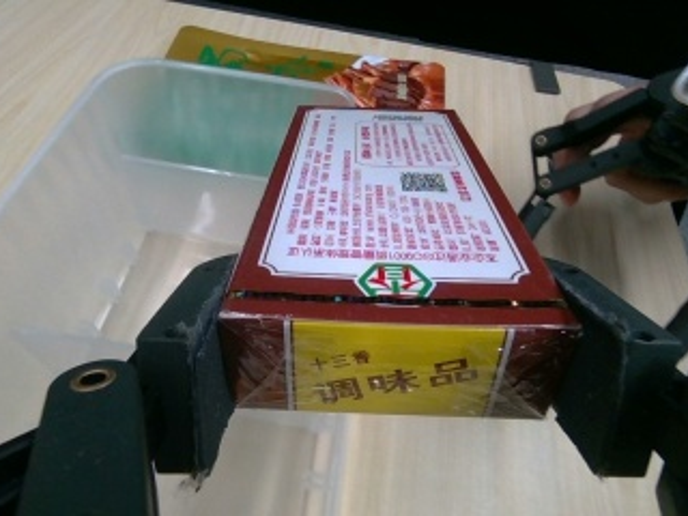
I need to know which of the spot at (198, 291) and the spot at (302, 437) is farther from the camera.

spot at (302, 437)

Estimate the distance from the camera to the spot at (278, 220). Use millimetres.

96

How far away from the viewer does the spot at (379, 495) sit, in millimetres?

213

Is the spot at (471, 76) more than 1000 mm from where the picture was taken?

No

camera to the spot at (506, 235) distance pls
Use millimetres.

92

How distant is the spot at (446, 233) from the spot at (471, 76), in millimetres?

373

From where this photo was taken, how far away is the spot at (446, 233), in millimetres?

93

